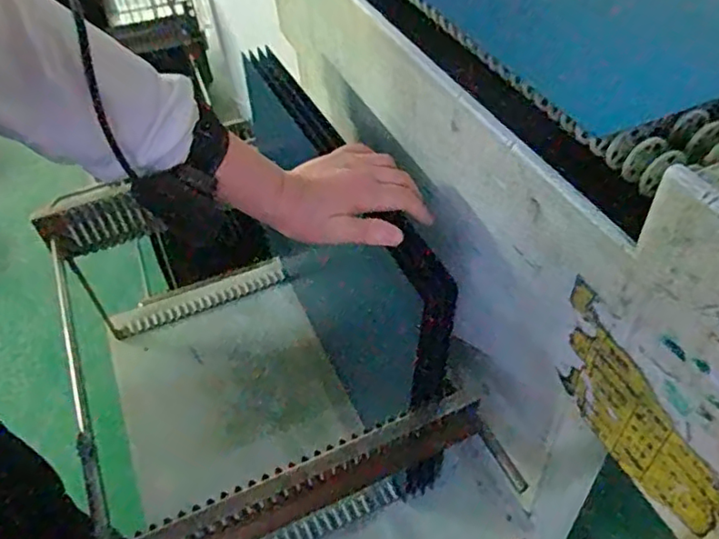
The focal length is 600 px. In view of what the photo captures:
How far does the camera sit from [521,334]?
57.3 cm

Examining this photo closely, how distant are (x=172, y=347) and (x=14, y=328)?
1.06m

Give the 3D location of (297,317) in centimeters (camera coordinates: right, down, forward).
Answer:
(-10.3, 8.1, 100.3)

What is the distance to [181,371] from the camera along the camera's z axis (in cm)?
95.5

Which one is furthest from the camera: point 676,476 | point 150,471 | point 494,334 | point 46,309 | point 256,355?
point 46,309

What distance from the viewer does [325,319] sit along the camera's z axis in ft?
3.27

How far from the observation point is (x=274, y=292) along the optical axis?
103.2 centimetres

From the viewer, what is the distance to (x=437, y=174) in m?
0.62

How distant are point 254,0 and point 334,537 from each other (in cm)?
141.3

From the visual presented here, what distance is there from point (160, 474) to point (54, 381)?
3.305 ft

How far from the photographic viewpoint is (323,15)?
32.00 inches

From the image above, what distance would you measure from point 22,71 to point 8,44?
0.62 inches

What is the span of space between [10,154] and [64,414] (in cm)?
97.9

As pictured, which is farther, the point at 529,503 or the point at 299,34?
the point at 299,34

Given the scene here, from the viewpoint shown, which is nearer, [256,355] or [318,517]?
[318,517]

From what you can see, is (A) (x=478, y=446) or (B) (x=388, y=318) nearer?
(A) (x=478, y=446)

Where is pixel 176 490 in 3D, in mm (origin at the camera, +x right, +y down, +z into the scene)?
(-256, 311, 844)

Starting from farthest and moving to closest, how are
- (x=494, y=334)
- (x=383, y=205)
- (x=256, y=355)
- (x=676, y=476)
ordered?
(x=256, y=355)
(x=494, y=334)
(x=383, y=205)
(x=676, y=476)

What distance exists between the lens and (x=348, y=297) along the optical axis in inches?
39.77

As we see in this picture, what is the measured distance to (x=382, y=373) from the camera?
0.94m

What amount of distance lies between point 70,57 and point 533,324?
0.41 metres

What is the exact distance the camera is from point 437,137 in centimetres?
59.4

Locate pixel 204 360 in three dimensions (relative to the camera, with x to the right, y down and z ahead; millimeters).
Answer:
(-247, 146, 964)
